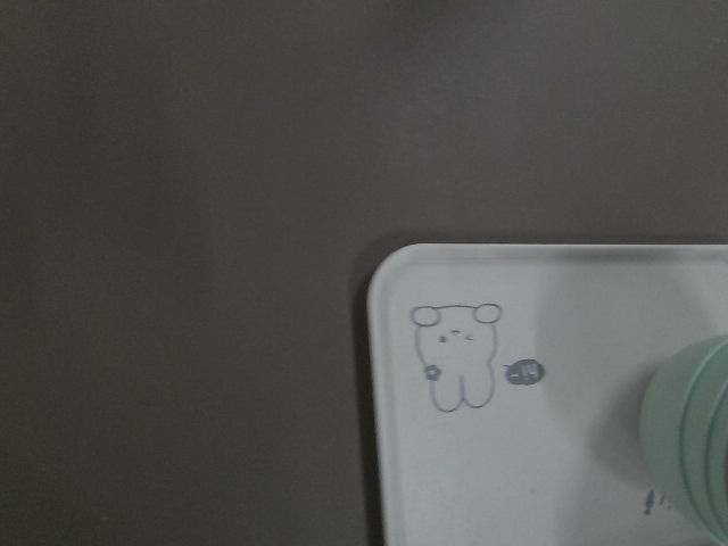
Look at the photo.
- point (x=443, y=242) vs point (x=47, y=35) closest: point (x=47, y=35)
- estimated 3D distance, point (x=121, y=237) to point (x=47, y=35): 0.103 meters
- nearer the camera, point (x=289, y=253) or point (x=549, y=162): point (x=289, y=253)
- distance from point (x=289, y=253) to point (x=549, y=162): 0.181 meters
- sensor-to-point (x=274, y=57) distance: 0.290 meters
